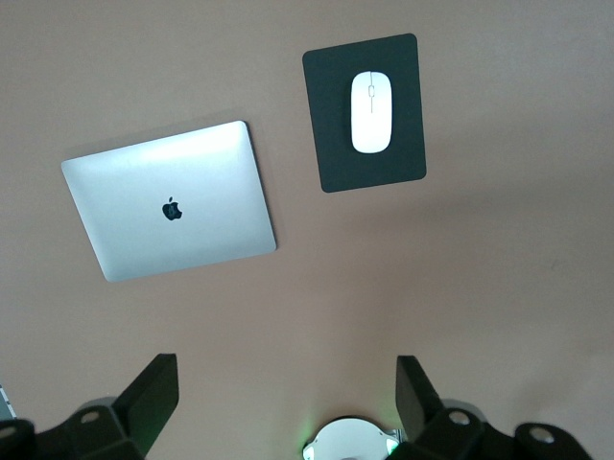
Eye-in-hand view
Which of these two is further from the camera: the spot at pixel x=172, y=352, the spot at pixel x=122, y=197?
the spot at pixel x=172, y=352

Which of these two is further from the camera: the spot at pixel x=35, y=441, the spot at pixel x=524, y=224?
the spot at pixel x=524, y=224

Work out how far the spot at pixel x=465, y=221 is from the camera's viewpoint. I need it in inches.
23.6 inches

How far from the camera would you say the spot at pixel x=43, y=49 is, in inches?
21.4 inches

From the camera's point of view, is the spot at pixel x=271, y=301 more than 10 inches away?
yes

